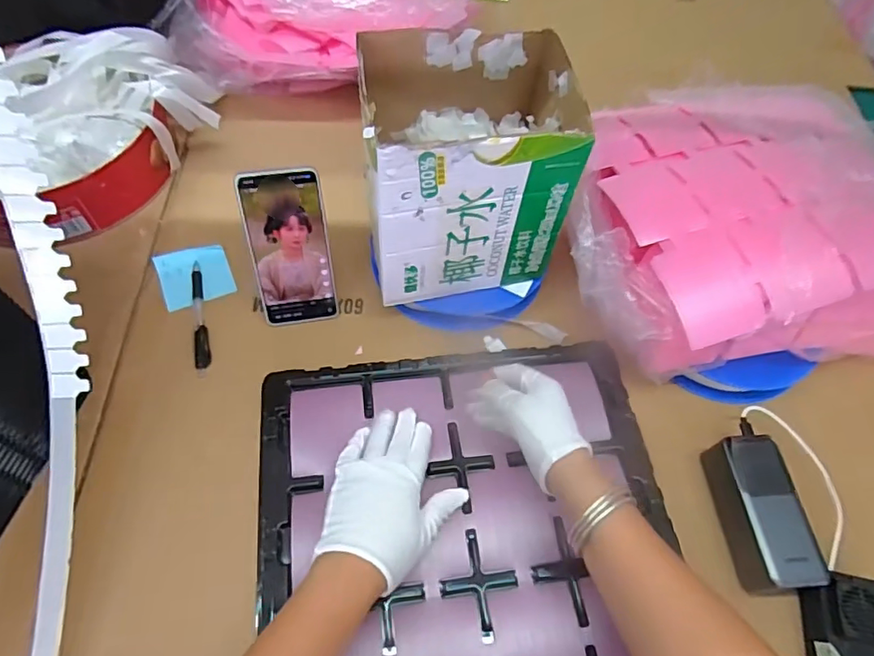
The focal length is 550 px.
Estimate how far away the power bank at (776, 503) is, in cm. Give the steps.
Edges: (744, 436), (804, 587)
Actual span across the line of sight ≈ 15.0 cm
Apparent span = √((804 − 744)² + (587 − 436)²) = 162 px
Distance = focal length × actual span / apparent span = 550 × 15.0 / 162 = 50.9 cm
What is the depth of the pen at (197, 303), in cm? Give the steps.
Edges: (197, 263), (203, 370)
Actual span across the line of sight ≈ 11.6 cm
Apparent span = √((203 − 197)² + (370 − 263)²) = 107 px
Distance = focal length × actual span / apparent span = 550 × 11.6 / 107 = 59.6 cm
